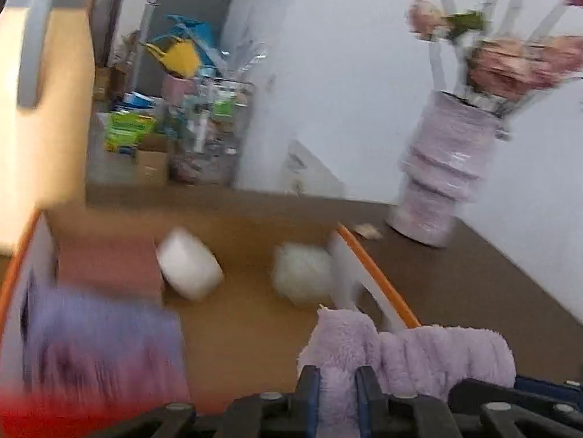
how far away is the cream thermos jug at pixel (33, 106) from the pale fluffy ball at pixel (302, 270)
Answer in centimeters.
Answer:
The cream thermos jug at pixel (33, 106) lies at a distance from the pale fluffy ball at pixel (302, 270) of about 31.3 centimeters.
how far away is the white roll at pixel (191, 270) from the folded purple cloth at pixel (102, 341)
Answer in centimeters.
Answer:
The white roll at pixel (191, 270) lies at a distance from the folded purple cloth at pixel (102, 341) of about 12.2 centimeters.
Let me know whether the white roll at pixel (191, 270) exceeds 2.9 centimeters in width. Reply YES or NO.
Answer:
YES
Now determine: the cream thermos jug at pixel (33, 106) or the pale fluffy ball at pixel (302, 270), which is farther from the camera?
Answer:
Between the cream thermos jug at pixel (33, 106) and the pale fluffy ball at pixel (302, 270), the one lying at greater depth is the pale fluffy ball.
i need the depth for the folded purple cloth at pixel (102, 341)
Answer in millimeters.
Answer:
Relative to the camera, the folded purple cloth at pixel (102, 341) sits at a depth of 278 millimeters.
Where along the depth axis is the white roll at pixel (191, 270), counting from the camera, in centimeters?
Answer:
From the viewpoint of this photo, the white roll at pixel (191, 270) is 38.1 centimeters away.
